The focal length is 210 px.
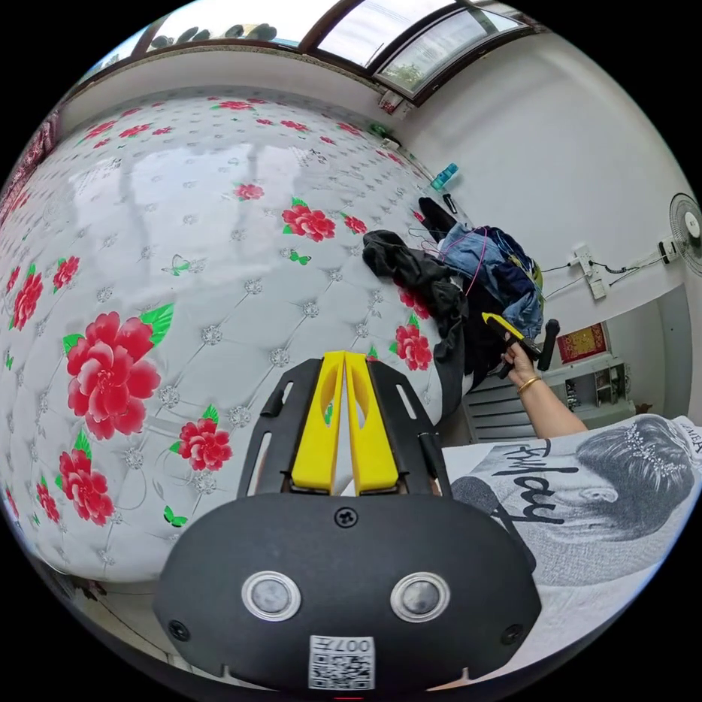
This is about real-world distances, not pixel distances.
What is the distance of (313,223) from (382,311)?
0.29 meters

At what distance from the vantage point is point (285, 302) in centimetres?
37.8

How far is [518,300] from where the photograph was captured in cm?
63.1

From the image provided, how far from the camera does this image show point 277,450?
0.07 meters

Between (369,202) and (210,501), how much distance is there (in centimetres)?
90.8

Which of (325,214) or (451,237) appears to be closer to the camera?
(325,214)

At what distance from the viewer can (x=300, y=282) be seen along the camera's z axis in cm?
40.6

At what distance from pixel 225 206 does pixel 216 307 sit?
268 mm

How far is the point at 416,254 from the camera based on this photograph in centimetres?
57.3

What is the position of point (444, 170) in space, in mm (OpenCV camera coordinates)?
(644, -1251, 1053)

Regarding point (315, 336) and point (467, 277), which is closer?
point (315, 336)

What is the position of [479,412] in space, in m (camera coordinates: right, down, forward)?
(1.009, 0.478, 1.432)

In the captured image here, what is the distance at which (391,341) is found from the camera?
1.593 ft

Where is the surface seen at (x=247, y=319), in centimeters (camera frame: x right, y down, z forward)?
(-17.5, -5.4, 33.2)

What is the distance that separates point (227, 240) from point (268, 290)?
0.477 ft

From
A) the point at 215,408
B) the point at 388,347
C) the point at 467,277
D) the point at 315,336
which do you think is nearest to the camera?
the point at 215,408

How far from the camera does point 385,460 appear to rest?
0.221 feet

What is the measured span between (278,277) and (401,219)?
613 millimetres

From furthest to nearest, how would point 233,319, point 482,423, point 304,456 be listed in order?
point 482,423 > point 233,319 > point 304,456

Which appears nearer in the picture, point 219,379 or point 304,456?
point 304,456

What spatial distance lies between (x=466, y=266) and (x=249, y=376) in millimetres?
781

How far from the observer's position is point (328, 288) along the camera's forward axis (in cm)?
43.9

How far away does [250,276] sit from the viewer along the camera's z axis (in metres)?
0.36
